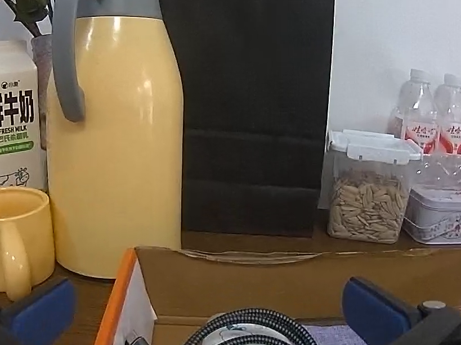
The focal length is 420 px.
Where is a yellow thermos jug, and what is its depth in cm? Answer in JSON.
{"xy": [114, 91], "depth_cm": 35.6}
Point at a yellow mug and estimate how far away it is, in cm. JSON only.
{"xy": [4, 223], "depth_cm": 33.4}
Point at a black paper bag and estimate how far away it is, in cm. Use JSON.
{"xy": [251, 36], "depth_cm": 47.9}
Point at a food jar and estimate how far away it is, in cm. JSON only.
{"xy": [374, 170], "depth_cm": 48.8}
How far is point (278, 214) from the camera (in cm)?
52.3
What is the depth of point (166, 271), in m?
0.322
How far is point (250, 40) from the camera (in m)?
0.481
